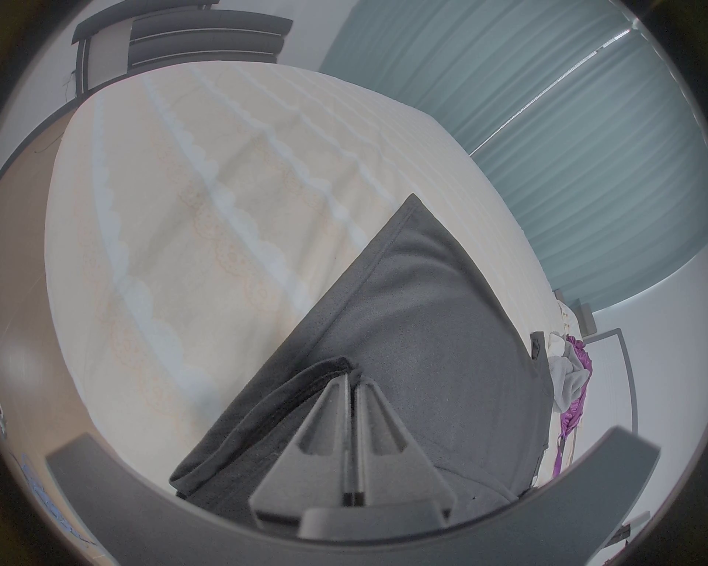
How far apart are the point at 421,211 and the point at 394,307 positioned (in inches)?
5.02

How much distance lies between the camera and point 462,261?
0.214m

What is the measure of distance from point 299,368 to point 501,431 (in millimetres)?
265

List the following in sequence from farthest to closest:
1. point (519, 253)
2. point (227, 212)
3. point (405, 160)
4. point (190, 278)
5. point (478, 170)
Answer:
point (478, 170)
point (519, 253)
point (405, 160)
point (227, 212)
point (190, 278)

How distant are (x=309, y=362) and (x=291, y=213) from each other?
104mm

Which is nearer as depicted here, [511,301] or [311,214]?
[311,214]

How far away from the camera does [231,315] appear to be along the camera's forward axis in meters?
0.093

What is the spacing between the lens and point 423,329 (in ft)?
0.497

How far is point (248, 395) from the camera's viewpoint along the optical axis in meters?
0.077

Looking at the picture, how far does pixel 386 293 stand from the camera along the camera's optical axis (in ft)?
0.476

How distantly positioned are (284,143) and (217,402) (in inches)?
8.61

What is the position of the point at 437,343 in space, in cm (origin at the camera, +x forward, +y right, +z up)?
(15.4, 7.4, -5.4)

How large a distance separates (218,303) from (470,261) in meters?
0.260

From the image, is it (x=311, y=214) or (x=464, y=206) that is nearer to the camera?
(x=311, y=214)

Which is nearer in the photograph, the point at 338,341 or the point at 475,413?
the point at 338,341

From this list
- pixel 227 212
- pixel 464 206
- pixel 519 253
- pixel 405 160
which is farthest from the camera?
pixel 519 253

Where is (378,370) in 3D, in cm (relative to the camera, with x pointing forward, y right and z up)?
(11.7, 1.6, -5.7)

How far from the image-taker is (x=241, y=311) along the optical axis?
9.6 centimetres

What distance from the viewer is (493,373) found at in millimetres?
187

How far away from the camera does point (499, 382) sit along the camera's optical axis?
7.36 inches

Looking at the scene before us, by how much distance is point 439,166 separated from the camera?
379 mm

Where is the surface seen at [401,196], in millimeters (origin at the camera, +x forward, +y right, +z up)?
(223, 60, 108)
